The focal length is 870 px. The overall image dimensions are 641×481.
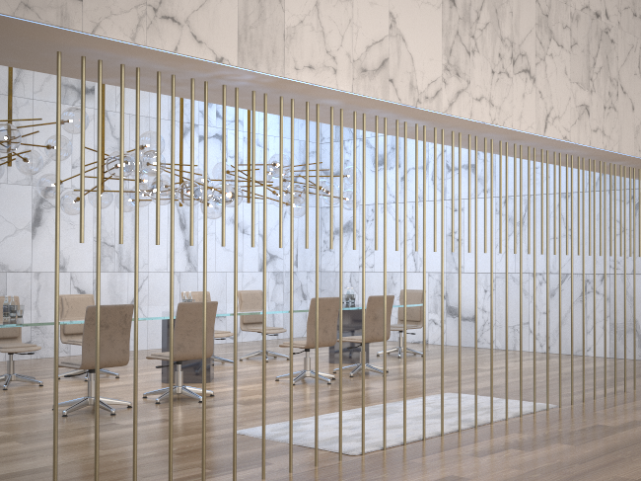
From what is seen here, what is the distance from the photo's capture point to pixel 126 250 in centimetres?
1392

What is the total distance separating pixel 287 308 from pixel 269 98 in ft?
16.3

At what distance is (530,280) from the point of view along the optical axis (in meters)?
13.9

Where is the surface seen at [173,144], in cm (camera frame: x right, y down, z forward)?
(-85, -55, 508)

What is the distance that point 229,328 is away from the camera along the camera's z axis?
606 inches

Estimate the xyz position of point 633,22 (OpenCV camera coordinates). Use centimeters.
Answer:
(325, -226, 899)

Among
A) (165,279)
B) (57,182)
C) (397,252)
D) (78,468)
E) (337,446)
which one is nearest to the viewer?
(57,182)

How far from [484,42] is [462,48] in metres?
0.32

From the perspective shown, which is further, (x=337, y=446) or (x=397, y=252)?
(x=397, y=252)

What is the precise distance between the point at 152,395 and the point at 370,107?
14.3 ft

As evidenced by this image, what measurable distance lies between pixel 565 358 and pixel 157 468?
333 inches

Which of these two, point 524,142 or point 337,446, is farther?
point 524,142

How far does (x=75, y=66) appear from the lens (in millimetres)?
5140

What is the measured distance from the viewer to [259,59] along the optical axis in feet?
17.1

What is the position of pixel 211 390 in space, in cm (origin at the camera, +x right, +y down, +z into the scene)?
(-118, 163, 952)

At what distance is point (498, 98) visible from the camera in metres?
7.10

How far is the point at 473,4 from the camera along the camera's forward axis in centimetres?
686

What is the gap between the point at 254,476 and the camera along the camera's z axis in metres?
5.62

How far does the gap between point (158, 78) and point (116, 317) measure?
359 centimetres

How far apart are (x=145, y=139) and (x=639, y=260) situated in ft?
24.4

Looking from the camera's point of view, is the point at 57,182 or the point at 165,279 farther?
the point at 165,279

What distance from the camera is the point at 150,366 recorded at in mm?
11766

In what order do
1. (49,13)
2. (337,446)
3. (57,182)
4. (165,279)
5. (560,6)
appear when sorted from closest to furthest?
(49,13) → (57,182) → (337,446) → (560,6) → (165,279)
